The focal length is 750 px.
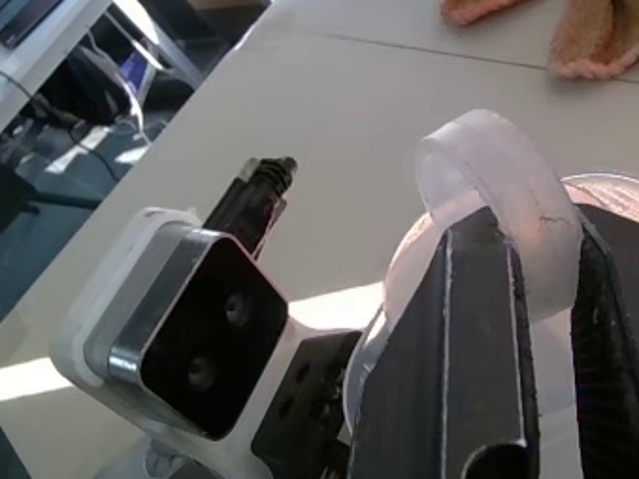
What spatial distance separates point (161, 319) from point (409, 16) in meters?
0.451

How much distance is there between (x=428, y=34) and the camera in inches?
21.12

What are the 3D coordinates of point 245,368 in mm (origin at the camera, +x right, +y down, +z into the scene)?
(-18, 32, 194)

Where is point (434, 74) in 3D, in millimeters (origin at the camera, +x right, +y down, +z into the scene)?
(80, -115, 505)

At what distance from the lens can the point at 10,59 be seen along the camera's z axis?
1.290 m

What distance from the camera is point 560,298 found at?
8.6 cm

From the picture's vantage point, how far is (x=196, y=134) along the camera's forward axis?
0.668 metres

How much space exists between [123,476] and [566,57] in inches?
12.59

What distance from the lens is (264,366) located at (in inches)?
7.85

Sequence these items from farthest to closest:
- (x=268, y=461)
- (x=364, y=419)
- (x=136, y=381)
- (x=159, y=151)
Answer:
1. (x=159, y=151)
2. (x=268, y=461)
3. (x=136, y=381)
4. (x=364, y=419)

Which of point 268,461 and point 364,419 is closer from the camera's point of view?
point 364,419

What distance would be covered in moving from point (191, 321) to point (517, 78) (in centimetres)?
33.5

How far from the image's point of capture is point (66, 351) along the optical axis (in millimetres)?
175

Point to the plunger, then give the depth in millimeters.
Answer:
[491, 178], 90 millimeters

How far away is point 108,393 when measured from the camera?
0.180 m

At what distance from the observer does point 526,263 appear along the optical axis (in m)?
0.085

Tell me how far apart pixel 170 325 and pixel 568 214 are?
0.110 meters

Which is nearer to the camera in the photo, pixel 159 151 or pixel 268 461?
pixel 268 461
